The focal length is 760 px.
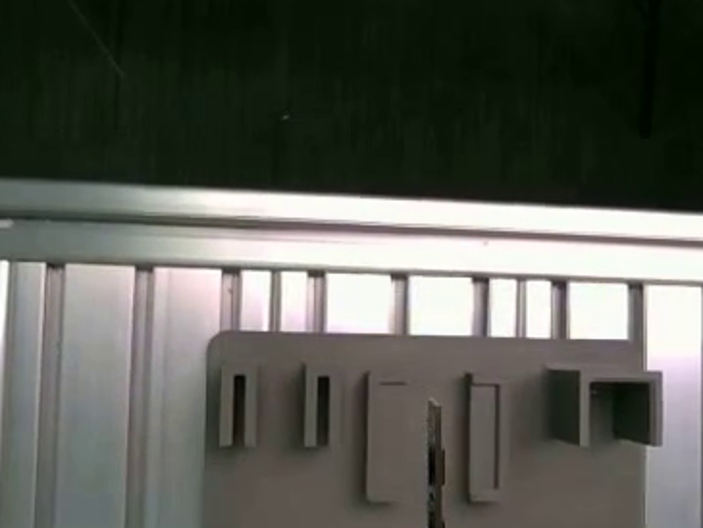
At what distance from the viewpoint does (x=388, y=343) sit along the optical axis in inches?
13.93

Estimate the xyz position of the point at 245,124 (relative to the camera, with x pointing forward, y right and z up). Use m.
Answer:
(1.150, -0.155, 0.204)

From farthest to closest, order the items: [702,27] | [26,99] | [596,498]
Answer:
[702,27] > [26,99] > [596,498]

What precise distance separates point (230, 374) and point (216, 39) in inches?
36.78

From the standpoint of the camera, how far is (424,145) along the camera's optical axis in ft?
3.82

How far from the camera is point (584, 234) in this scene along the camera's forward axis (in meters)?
0.37

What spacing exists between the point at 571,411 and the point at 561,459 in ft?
0.12

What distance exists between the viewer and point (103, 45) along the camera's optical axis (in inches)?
45.47

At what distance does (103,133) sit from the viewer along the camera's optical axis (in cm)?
113.6

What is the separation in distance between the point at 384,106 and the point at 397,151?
0.07m

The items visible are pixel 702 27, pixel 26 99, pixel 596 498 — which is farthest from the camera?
pixel 702 27

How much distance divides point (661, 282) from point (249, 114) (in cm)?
86.6

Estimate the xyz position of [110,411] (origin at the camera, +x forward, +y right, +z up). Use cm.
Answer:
(34.7, -10.9, -6.7)

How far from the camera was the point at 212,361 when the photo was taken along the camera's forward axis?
1.146 ft

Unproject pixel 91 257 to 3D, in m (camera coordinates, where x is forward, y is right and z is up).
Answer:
(0.356, -0.119, 0.003)

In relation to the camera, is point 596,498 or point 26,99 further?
point 26,99

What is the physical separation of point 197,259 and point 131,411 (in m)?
0.08

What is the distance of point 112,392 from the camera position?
348 mm

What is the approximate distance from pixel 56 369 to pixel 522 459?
219 mm

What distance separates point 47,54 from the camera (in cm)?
114.9

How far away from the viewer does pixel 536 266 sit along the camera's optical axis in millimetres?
371

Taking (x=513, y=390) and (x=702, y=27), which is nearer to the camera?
(x=513, y=390)

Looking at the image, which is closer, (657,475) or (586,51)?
(657,475)
